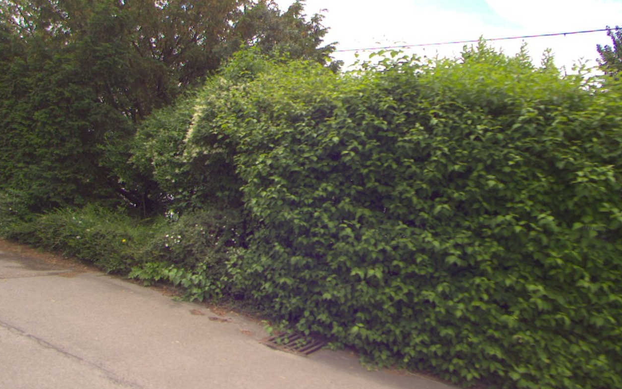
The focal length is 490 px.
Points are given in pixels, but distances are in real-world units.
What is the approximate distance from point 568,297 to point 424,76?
6.71 feet

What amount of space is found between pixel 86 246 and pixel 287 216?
3.62 meters

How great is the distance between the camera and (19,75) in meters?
7.60

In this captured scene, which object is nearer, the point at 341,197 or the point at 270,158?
the point at 341,197

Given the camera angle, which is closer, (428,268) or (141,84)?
(428,268)

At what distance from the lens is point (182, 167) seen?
6.82 meters

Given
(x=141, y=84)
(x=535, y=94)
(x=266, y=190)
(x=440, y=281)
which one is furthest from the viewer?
(x=141, y=84)

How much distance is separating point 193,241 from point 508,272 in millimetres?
3587

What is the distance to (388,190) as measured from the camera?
4.25 m

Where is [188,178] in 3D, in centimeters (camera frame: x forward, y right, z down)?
(678, -170, -21)

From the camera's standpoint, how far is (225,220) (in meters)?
6.00

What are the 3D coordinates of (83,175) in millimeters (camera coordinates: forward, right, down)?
(7813, -3610, -290)

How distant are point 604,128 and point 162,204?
21.3ft

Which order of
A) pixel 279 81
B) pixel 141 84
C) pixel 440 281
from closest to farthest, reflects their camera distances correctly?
pixel 440 281, pixel 279 81, pixel 141 84

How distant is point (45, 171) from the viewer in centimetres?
756

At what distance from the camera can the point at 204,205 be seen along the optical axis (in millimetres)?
6450

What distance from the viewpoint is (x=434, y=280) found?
162 inches

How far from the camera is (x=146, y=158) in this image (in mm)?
7037

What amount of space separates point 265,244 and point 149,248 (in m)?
1.66

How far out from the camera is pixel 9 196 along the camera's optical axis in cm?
781

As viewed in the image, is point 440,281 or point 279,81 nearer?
point 440,281

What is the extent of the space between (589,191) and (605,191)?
0.10m

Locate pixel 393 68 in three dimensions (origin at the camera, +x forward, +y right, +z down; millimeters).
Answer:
(4459, 762, -1107)
